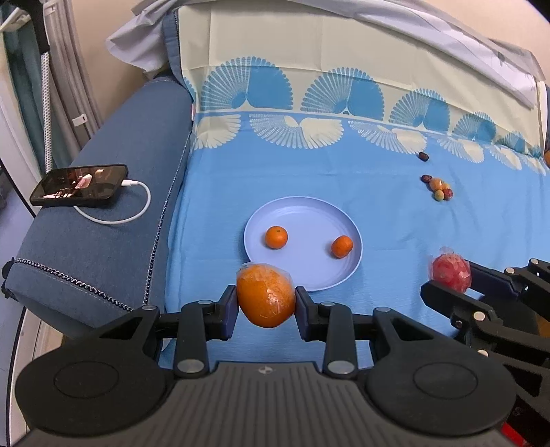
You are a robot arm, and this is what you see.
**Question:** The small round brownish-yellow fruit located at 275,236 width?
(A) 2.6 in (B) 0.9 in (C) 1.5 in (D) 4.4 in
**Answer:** (C) 1.5 in

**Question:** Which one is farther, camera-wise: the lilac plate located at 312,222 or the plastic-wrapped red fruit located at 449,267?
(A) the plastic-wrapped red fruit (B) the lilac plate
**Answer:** (B) the lilac plate

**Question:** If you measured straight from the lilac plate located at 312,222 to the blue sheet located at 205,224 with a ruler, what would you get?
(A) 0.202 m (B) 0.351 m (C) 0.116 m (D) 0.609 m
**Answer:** (A) 0.202 m

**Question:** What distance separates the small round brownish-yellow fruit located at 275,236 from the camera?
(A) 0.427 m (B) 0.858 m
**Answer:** (A) 0.427 m

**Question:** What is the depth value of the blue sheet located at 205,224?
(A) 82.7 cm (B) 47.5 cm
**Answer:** (B) 47.5 cm

